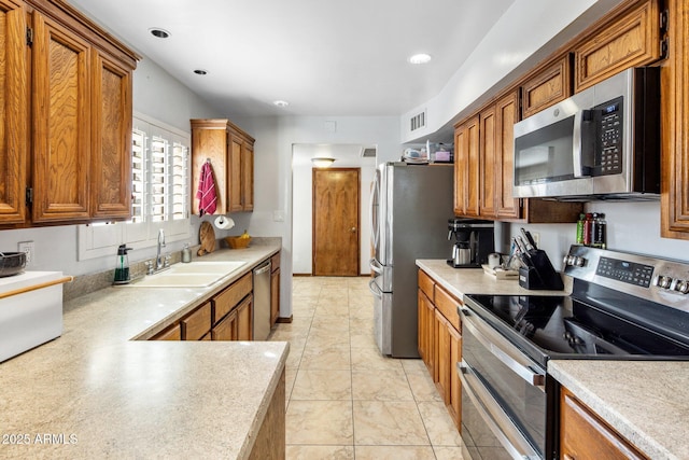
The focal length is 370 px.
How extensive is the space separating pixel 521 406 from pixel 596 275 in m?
0.85

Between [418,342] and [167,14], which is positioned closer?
[167,14]

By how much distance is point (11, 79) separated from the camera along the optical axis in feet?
3.76

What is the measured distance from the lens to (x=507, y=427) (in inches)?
54.1

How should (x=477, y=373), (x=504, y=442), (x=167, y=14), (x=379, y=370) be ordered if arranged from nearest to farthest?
(x=504, y=442)
(x=477, y=373)
(x=167, y=14)
(x=379, y=370)

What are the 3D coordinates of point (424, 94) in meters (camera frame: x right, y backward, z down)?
(0.76, -3.55, -1.28)

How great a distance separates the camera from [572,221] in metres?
2.03

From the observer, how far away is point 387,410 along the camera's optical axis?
2445mm

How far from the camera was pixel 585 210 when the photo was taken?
2.01m

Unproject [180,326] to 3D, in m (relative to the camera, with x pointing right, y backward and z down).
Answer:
(-0.79, -1.80, 0.46)

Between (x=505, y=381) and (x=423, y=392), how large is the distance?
1.39m

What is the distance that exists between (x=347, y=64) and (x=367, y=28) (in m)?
0.56

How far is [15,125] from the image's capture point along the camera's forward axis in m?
1.17

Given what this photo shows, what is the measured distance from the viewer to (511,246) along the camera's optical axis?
2.78 m

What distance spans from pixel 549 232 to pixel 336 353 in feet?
6.73

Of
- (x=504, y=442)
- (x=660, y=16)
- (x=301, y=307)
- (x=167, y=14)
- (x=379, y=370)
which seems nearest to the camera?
(x=660, y=16)

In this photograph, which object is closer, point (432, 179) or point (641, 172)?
point (641, 172)

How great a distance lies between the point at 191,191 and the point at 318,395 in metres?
2.09

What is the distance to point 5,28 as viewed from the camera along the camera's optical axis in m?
1.14

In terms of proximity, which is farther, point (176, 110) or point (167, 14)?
point (176, 110)

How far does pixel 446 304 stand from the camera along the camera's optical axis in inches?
93.3

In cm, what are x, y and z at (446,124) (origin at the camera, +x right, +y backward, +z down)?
(92, -338, -95)

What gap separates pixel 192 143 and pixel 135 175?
0.99 metres
